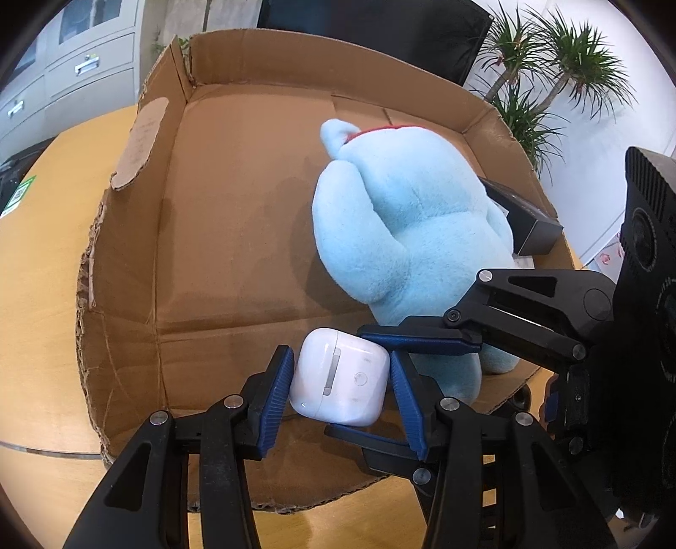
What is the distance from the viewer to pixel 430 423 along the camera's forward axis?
0.066 metres

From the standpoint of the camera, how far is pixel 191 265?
15.7 cm

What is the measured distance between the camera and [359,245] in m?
0.119

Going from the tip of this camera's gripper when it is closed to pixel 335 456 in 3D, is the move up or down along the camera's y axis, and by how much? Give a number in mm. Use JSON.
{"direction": "down", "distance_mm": 50}

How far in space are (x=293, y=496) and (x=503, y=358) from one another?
15.9 cm

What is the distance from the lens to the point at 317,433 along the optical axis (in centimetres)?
13.0

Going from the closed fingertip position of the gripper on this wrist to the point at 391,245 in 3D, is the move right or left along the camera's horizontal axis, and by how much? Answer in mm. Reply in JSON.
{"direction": "right", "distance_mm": 28}

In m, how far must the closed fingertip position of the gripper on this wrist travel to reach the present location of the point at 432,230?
0.084

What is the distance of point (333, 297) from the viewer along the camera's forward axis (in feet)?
0.643

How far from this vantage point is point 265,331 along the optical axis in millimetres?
172

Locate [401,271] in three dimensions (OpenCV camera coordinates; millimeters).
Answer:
(32, -8, 128)

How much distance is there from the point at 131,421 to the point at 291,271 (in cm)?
14.5

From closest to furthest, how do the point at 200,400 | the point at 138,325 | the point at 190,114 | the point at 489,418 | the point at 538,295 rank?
the point at 489,418, the point at 538,295, the point at 138,325, the point at 200,400, the point at 190,114

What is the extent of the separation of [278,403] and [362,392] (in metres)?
0.034

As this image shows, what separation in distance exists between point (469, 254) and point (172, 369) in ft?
0.628

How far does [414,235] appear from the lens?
13.7cm

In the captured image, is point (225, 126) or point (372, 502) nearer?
point (372, 502)

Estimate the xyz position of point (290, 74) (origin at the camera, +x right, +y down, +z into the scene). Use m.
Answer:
(-0.053, -0.246, 0.225)

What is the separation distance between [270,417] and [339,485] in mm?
52

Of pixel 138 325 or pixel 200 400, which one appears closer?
pixel 138 325

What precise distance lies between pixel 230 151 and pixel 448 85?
1.047 ft

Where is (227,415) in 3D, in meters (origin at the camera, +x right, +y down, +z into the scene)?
(-0.033, 0.039, 0.068)

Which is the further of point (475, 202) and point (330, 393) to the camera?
point (475, 202)

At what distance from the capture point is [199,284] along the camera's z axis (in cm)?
15.7

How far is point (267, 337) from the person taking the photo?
17.1 centimetres

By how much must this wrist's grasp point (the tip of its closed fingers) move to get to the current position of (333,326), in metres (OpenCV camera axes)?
(-0.002, -0.006, 0.058)

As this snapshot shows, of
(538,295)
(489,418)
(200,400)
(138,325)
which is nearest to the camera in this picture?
(489,418)
